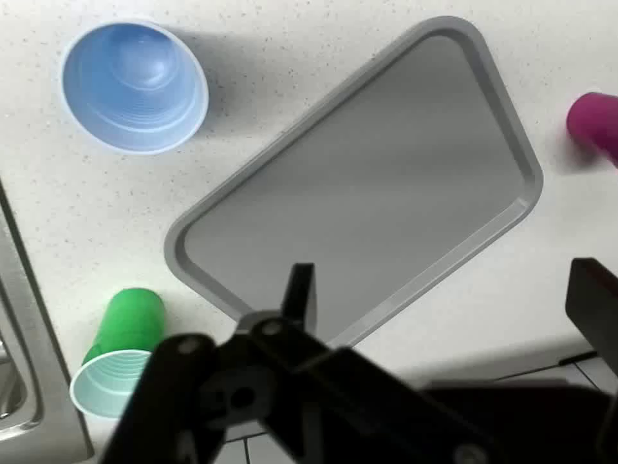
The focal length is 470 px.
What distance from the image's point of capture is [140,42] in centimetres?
41.9

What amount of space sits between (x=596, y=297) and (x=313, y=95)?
0.389 meters

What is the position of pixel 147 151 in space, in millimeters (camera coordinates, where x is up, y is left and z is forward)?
(59, 117, 357)

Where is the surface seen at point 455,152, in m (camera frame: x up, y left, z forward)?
(0.095, -0.175, 0.548)

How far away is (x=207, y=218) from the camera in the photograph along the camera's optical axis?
0.520 m

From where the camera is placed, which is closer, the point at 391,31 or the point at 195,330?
the point at 391,31

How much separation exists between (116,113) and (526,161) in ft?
1.505

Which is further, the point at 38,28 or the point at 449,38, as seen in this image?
the point at 449,38

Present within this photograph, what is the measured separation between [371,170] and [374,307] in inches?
8.27

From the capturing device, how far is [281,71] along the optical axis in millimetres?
460

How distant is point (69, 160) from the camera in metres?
0.462

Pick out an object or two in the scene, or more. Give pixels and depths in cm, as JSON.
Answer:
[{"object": "blue cup", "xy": [134, 87], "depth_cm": 43.3}, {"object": "green cup", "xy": [131, 322], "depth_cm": 48.9}, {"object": "magenta-purple cup", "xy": [610, 129], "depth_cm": 49.1}]

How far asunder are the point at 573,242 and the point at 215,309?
1.734 ft

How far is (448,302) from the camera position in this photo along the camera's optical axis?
68.3 centimetres

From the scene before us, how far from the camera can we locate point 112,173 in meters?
0.476

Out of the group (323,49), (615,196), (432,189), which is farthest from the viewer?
(615,196)

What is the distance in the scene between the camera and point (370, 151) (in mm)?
522

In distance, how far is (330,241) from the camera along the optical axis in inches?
22.58
